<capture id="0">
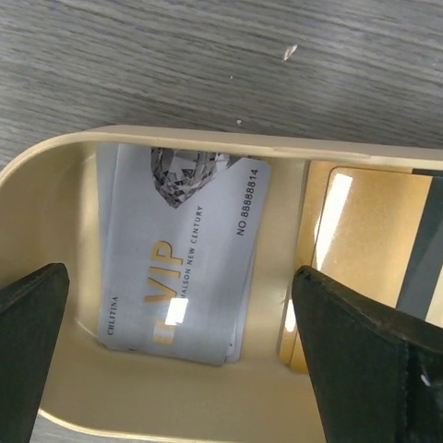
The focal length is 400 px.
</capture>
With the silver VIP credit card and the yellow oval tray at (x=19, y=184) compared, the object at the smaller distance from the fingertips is the silver VIP credit card.
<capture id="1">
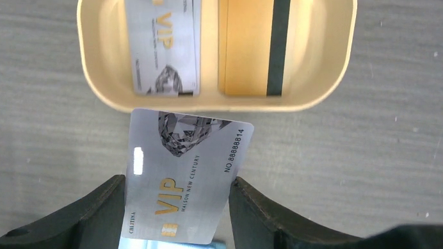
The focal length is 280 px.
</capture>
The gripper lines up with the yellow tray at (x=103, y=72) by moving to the left.
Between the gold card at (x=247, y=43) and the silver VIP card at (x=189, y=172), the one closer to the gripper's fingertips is the silver VIP card.
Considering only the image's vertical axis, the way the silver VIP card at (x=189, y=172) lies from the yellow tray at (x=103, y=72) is down.
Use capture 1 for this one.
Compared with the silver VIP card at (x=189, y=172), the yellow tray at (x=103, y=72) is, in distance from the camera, farther.
